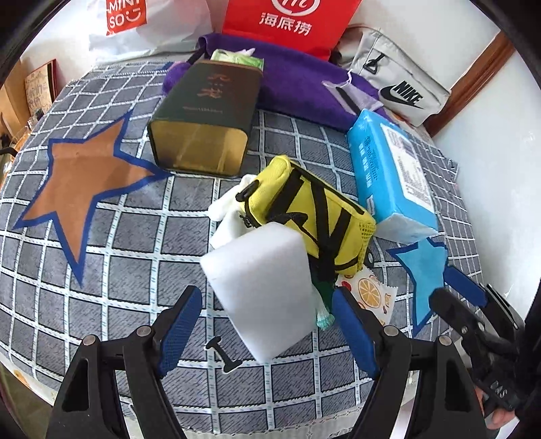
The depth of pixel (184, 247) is 5.9 inches.
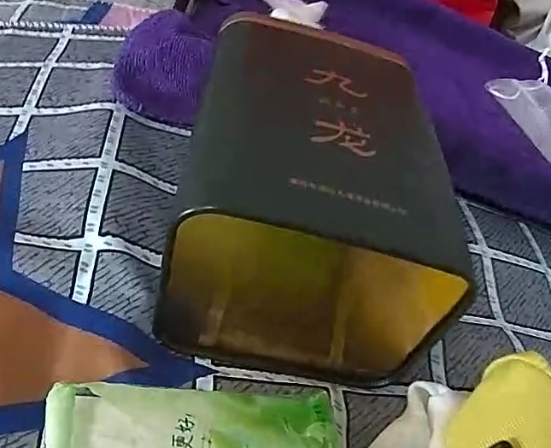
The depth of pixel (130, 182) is 7.6 inches.
